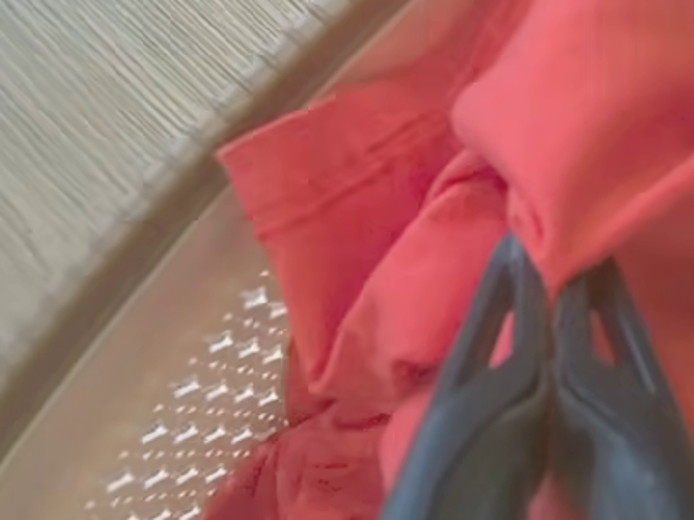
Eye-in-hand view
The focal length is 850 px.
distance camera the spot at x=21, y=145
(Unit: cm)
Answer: Depth: 37.2cm.
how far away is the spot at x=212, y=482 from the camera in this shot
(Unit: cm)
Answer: The camera is 25.5cm from the spot at x=212, y=482.
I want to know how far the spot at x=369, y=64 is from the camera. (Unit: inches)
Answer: It's roughly 7.1in from the lens.
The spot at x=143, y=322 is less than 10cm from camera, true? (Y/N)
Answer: N
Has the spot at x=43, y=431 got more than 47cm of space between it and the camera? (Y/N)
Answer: N
